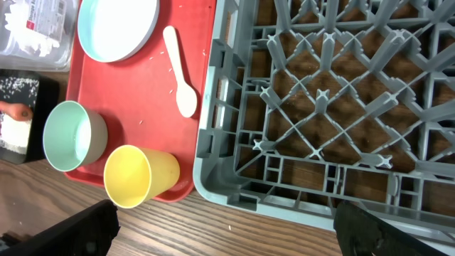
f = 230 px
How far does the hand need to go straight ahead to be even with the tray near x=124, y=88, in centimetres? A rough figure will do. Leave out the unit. 33
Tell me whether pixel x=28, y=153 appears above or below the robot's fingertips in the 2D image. above
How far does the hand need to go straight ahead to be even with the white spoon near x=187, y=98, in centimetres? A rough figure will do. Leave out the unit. 26
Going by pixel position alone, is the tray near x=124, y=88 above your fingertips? yes
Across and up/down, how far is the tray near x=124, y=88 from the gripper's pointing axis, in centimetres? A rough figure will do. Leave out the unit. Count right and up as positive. (-18, -4)
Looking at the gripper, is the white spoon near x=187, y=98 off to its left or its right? left
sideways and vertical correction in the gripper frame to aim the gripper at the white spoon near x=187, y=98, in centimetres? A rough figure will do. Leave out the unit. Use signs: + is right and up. (-6, -3)
